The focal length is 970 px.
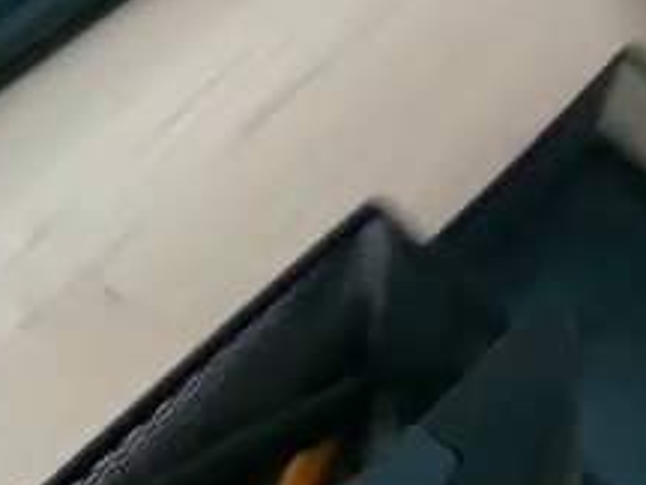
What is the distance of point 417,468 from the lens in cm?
6.9

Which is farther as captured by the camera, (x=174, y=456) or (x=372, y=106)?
(x=372, y=106)

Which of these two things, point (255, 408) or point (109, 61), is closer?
point (255, 408)

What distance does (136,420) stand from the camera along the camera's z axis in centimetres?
17.2

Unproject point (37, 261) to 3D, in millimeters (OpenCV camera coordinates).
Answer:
(-77, 5, 296)

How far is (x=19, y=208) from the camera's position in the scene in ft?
0.994

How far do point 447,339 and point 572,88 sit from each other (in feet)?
0.512

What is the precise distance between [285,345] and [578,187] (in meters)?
0.138

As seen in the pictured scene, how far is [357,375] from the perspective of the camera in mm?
213

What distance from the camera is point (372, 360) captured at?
21.0cm

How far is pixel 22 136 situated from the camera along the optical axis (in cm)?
31.4

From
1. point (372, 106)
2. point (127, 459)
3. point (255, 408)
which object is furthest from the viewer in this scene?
point (372, 106)

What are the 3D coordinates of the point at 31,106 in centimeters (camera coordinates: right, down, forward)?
(-8.6, -4.2, 31.8)

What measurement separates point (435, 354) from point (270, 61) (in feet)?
0.519

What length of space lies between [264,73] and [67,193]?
2.71 inches

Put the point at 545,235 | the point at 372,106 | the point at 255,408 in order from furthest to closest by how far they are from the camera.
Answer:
the point at 372,106
the point at 545,235
the point at 255,408

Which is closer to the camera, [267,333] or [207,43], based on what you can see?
[267,333]

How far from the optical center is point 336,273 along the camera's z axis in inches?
7.34

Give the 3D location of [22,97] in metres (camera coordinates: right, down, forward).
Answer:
(-0.089, -0.045, 0.319)

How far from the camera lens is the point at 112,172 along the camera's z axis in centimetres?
30.7

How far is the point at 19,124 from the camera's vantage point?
12.43 inches

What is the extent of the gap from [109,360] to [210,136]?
0.074m

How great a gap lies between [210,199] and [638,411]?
0.139 meters
